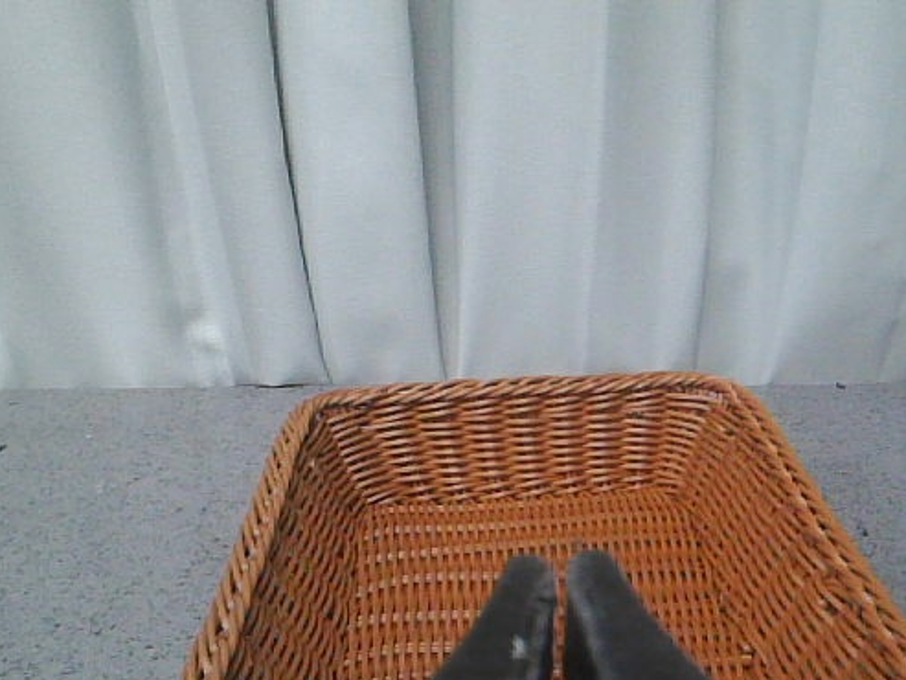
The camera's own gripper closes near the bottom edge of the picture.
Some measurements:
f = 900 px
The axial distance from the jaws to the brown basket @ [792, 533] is 0.237 m.
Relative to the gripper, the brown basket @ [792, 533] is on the right.
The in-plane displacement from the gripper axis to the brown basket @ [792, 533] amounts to 0.103 m right and 0.111 m down.
